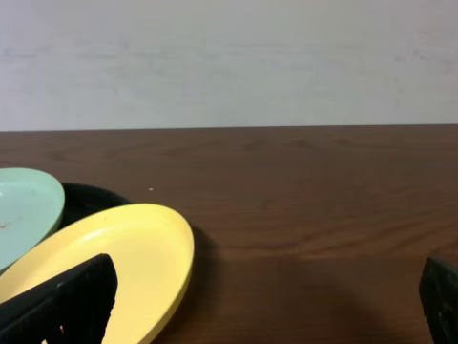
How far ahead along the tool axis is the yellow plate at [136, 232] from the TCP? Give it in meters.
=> 0.194
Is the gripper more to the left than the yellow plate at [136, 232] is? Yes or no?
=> No
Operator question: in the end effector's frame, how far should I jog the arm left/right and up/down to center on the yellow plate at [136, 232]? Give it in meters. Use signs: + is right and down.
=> [-0.135, 0.122]
